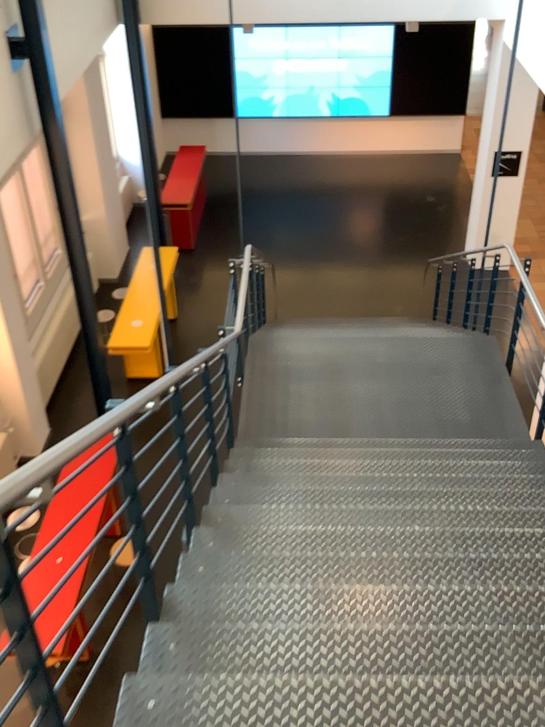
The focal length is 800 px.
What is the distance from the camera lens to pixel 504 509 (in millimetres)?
3941

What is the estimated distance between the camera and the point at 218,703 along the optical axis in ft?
7.37

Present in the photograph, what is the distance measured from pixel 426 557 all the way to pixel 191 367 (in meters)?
1.49

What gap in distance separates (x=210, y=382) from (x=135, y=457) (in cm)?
177

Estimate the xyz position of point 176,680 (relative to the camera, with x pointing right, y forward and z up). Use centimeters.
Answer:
(-27, 237, -91)

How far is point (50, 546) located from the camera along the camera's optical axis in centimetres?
186

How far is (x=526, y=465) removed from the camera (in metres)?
4.75

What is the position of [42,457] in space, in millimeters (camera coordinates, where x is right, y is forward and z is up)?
(-395, 1397, -161)

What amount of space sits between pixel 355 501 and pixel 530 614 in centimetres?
141

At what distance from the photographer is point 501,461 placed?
15.9 feet

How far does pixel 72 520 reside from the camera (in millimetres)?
2003

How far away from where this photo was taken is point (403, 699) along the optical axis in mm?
2243

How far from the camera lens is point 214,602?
9.43 ft

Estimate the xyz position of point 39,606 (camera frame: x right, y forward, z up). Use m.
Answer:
(-0.51, 1.79, -0.53)

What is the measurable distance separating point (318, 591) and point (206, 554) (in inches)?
24.2

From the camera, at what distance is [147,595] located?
108 inches
